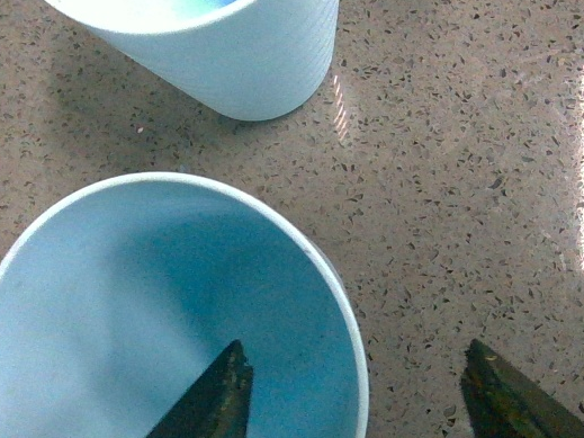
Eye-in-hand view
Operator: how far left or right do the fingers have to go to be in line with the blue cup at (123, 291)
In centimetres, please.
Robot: Estimate: 6.3 centimetres to the left.
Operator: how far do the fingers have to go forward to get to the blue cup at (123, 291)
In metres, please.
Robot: 0.032 metres.
